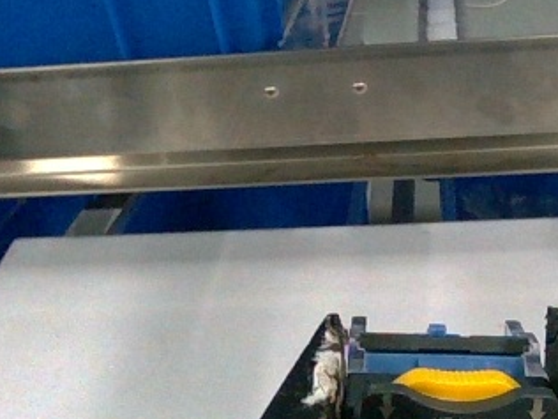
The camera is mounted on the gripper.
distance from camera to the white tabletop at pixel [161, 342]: 53.3 centimetres
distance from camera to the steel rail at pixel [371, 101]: 45.5 centimetres
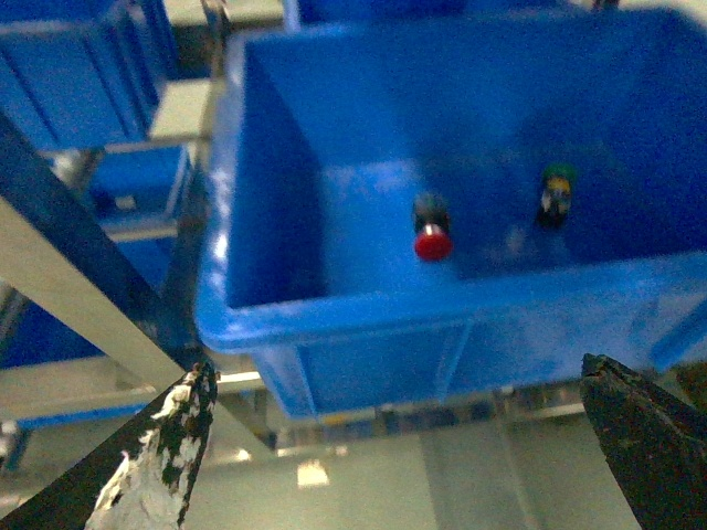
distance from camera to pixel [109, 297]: 26.2 centimetres
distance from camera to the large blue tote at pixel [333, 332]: 22.8 centimetres
